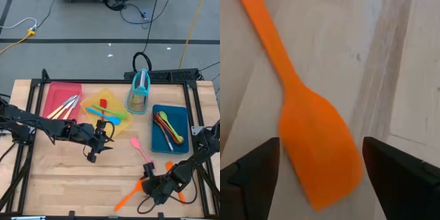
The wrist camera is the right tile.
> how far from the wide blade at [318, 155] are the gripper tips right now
1.2 cm
